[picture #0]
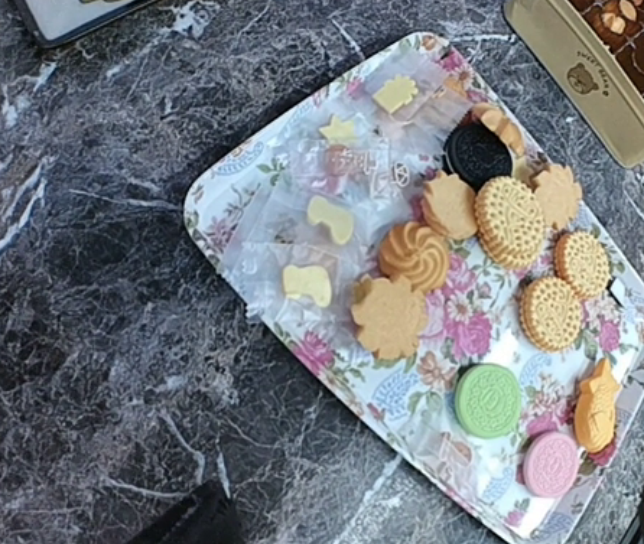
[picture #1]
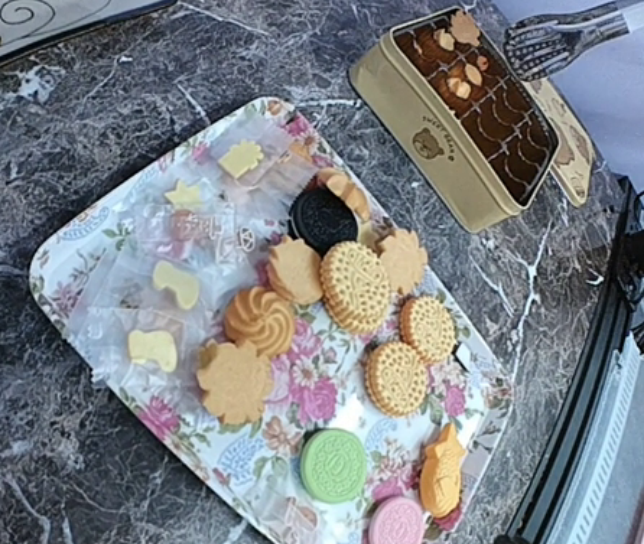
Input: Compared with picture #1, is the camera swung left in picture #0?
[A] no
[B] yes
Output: B
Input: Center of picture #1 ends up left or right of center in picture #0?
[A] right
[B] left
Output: A
